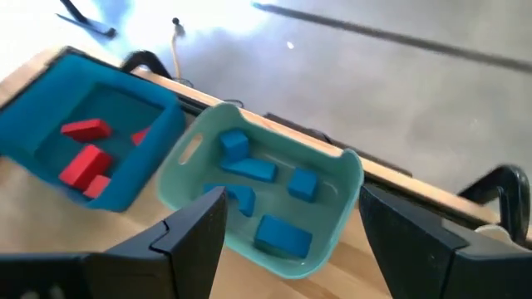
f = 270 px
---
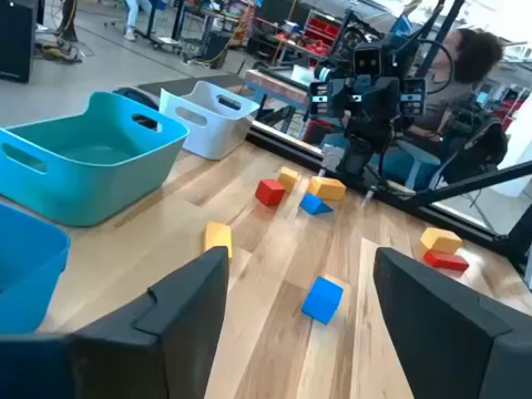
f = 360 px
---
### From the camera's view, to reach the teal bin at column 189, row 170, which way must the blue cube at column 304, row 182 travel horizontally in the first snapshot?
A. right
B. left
B. left

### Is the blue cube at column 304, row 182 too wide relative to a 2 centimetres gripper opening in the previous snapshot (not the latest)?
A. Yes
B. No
A. Yes

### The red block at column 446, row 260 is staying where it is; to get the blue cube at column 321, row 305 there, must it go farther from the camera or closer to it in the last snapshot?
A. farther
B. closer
A. farther

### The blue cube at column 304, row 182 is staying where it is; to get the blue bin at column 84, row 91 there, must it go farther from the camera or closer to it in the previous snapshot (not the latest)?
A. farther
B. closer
B. closer

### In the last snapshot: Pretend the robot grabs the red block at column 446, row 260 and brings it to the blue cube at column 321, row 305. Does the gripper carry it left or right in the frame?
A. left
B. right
A. left

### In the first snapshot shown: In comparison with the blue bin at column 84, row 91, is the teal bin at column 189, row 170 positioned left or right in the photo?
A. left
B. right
B. right

